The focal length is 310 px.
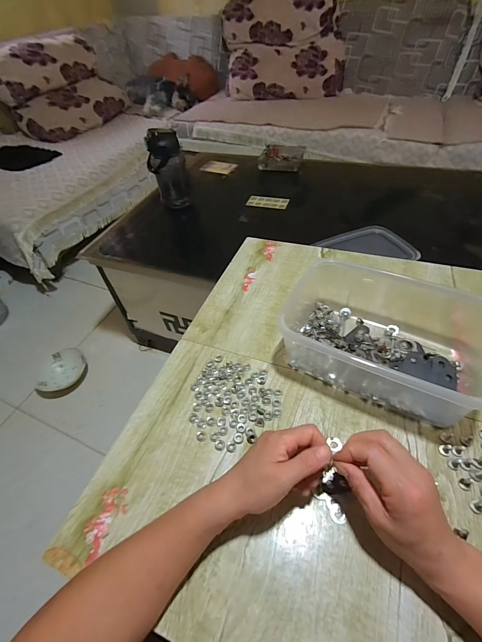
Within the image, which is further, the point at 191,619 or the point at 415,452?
the point at 415,452

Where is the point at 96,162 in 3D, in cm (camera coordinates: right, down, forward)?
(-66.9, -73.6, 143.9)

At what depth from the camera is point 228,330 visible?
50.3cm

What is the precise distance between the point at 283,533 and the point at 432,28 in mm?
2203

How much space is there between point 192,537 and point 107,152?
1696 millimetres

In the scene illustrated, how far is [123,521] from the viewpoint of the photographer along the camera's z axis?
0.334 m

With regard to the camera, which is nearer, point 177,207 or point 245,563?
point 245,563

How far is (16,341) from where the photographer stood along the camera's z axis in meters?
1.196

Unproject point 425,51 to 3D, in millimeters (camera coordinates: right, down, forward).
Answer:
(921, -1343, 1547)

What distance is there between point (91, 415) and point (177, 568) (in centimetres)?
82.5

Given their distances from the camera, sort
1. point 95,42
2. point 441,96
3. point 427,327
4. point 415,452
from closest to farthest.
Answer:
point 415,452
point 427,327
point 441,96
point 95,42

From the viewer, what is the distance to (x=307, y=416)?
0.395 metres

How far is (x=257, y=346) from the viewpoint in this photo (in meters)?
0.476

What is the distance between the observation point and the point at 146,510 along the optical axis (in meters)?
0.338

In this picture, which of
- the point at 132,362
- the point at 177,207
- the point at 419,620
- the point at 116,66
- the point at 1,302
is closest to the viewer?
the point at 419,620

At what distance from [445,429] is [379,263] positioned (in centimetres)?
31.3

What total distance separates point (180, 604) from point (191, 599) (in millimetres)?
10

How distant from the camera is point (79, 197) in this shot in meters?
1.333

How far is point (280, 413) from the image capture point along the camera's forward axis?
399 mm

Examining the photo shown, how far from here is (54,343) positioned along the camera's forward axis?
122.2cm

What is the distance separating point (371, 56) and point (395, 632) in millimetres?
2239

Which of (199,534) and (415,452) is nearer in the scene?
(199,534)

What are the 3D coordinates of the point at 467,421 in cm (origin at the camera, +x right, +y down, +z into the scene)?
(27.3, 12.1, 37.4)
